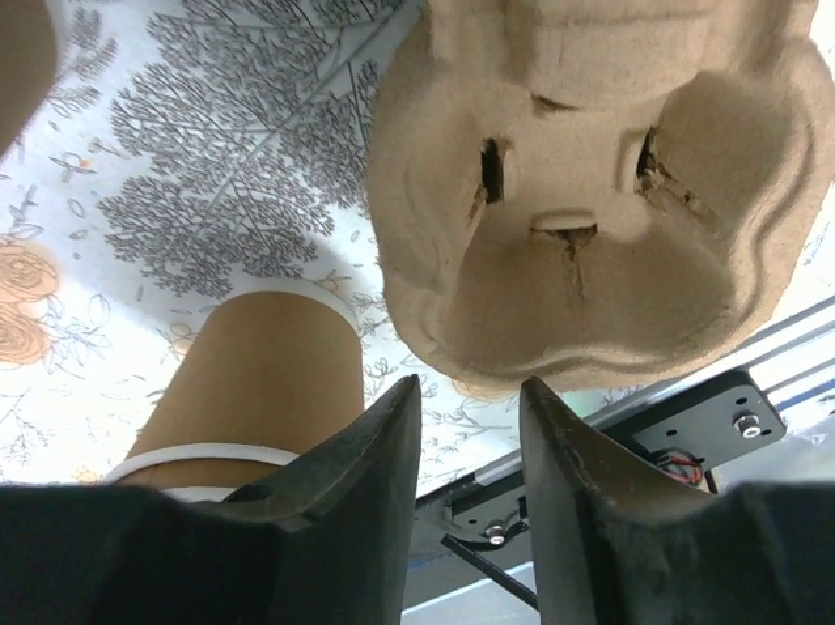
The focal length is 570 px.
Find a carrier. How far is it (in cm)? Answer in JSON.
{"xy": [606, 194], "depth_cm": 17.4}
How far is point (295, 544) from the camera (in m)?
0.048
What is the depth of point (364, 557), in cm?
7.5
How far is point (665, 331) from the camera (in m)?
0.167
